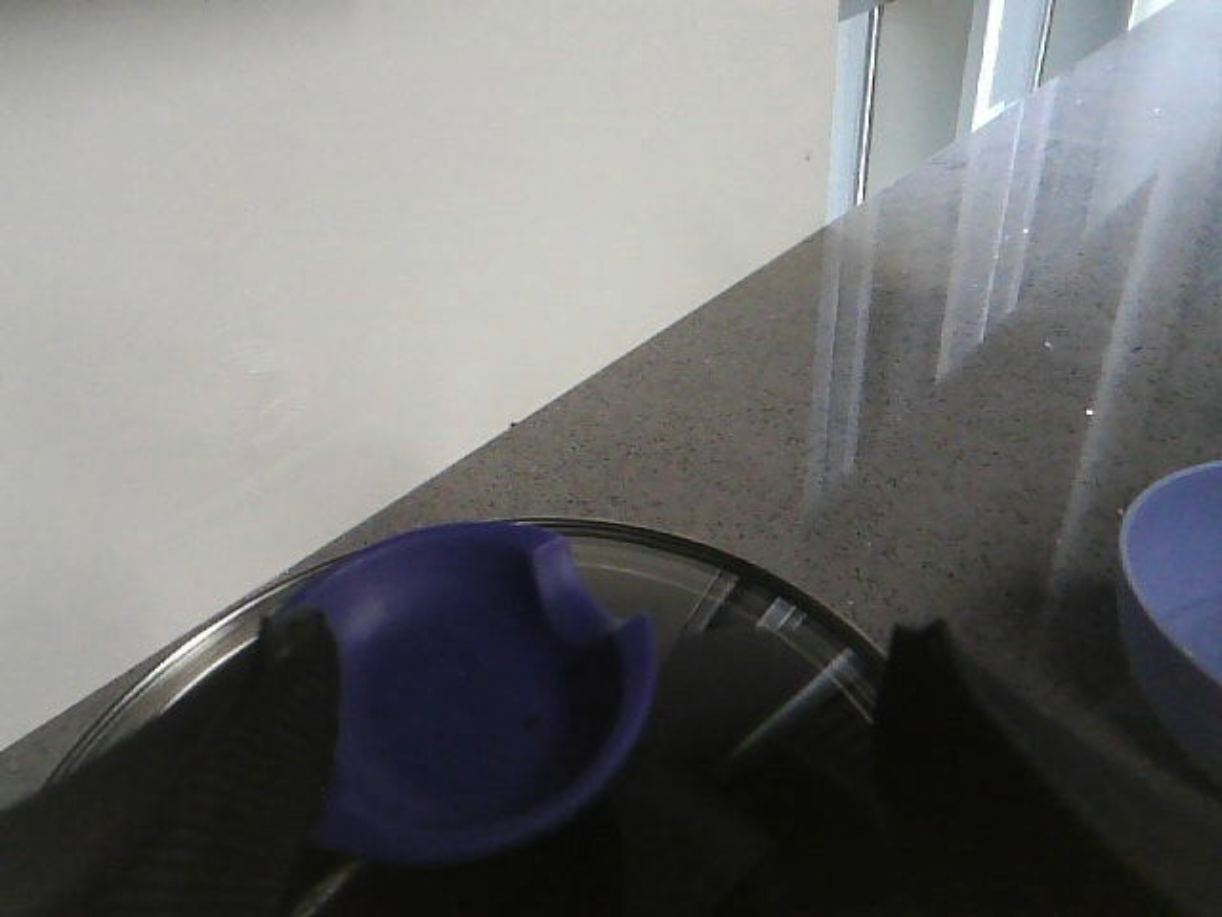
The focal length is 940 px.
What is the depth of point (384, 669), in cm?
14.6
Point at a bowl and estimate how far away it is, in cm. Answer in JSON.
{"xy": [1173, 524], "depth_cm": 35.1}
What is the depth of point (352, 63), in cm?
39.1
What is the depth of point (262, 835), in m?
0.089
